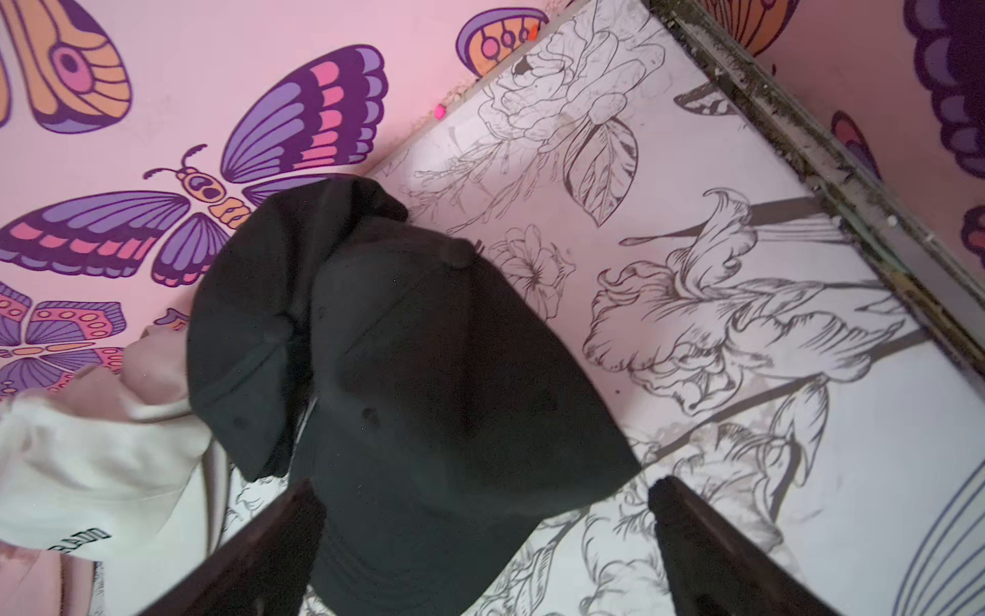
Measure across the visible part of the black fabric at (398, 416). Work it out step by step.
Physical size ≈ 24.4 cm
Opposite edges: (248, 227), (510, 557)
Apparent size = √((510 − 248)² + (557 − 227)²) = 421 px
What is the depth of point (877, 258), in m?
0.152
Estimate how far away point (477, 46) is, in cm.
28.7
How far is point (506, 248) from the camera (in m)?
0.235
